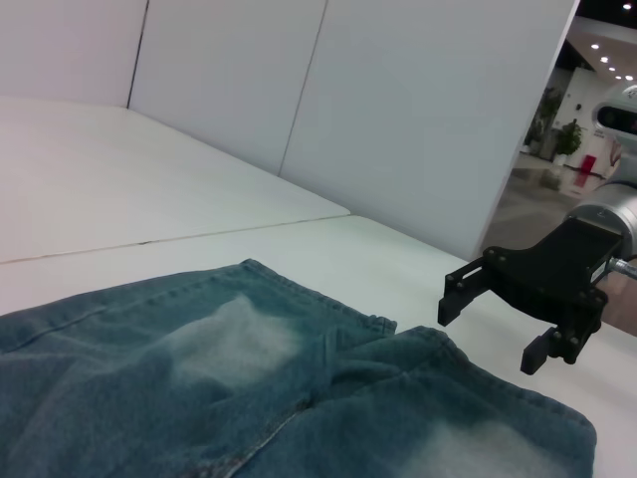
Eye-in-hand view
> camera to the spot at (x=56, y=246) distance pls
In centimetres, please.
Approximately 56.5 cm.
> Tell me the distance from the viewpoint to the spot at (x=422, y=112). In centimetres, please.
98.3 cm from the camera.
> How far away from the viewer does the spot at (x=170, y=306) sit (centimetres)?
Around 50.5 cm.
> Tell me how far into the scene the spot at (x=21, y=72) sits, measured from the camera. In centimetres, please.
About 106.3 cm from the camera.
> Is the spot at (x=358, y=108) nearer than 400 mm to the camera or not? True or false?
False.
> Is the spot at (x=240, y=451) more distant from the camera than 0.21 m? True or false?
True.
